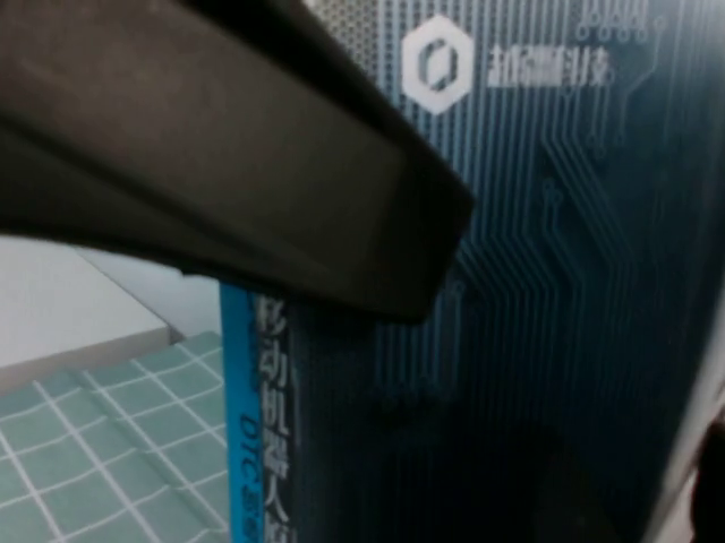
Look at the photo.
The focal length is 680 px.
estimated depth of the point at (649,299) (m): 0.097
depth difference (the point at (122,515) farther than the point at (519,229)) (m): 0.320
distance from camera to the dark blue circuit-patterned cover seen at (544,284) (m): 0.092
